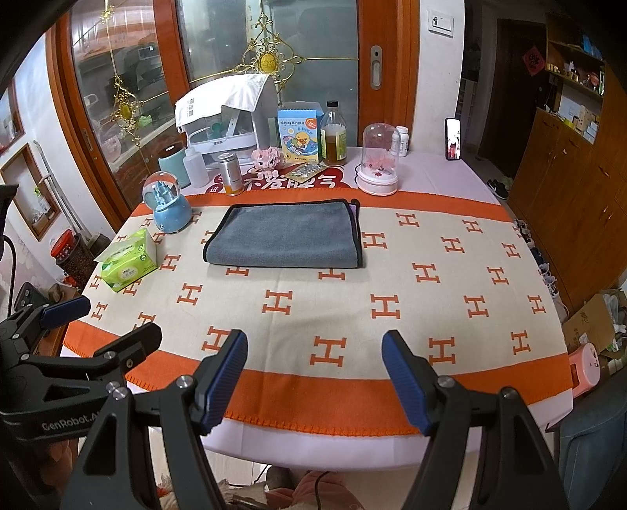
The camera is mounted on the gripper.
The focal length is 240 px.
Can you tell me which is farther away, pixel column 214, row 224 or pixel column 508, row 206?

Pixel column 508, row 206

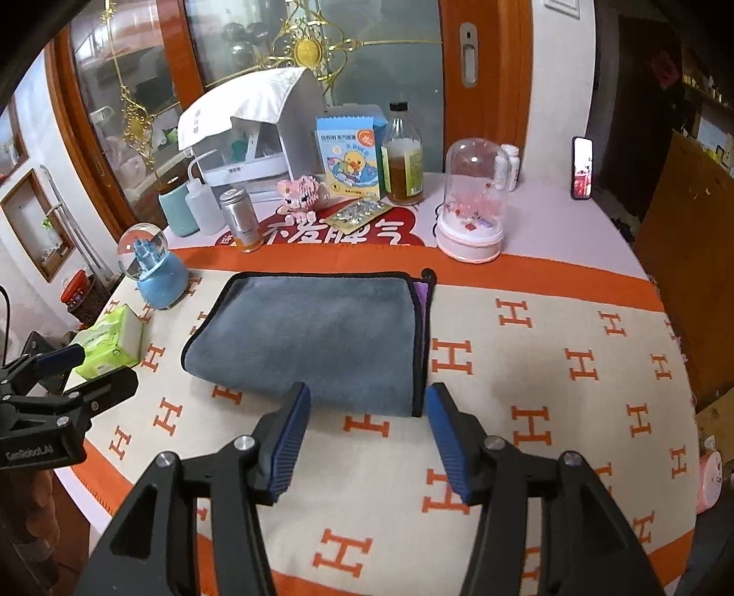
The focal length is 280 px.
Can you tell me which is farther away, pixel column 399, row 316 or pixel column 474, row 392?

Pixel column 399, row 316

